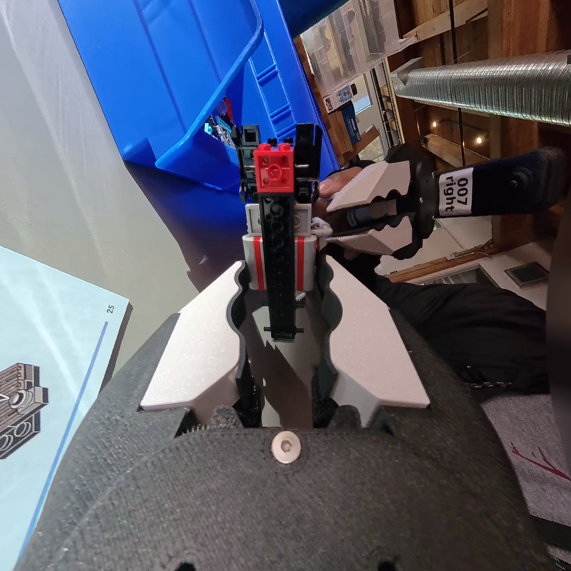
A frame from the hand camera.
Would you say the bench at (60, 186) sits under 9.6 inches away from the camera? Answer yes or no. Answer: Yes
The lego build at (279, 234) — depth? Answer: Approx. 4.6 inches
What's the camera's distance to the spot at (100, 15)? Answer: Approx. 4.7 inches
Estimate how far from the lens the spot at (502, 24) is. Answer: Approx. 96.4 inches
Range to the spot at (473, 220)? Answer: Approx. 178.4 inches
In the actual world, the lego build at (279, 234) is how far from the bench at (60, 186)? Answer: Approx. 3.9 inches
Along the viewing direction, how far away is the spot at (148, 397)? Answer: Approx. 2.5 inches
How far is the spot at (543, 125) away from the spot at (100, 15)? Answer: Approx. 182.2 inches
